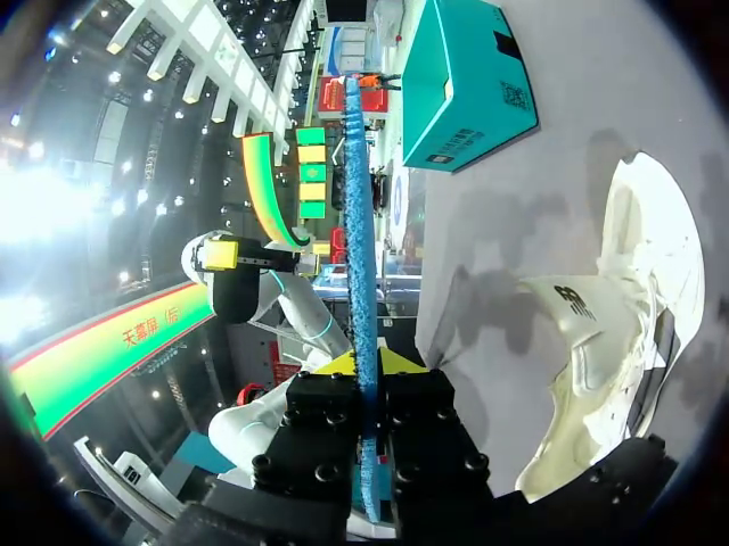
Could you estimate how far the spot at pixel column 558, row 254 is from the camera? 23.6 centimeters
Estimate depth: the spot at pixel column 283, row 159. 699.1 centimeters
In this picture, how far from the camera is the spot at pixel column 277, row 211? 697.0 centimeters
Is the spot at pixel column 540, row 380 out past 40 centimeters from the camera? no
